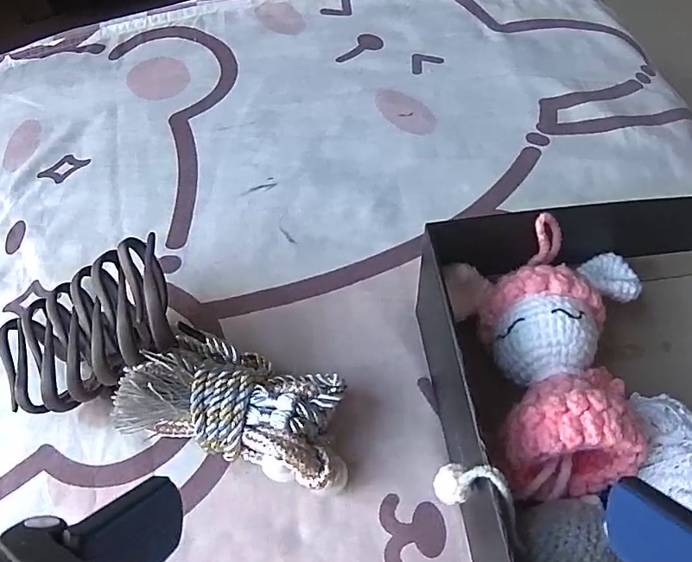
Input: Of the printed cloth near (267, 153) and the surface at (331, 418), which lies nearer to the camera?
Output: surface at (331, 418)
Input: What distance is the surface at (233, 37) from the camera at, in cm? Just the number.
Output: 44.1
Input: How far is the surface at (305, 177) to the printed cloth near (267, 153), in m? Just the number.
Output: 0.032
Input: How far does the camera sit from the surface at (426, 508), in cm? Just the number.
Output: 25.9
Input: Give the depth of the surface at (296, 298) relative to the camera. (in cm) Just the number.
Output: 31.9
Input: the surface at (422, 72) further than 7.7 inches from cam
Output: Yes.
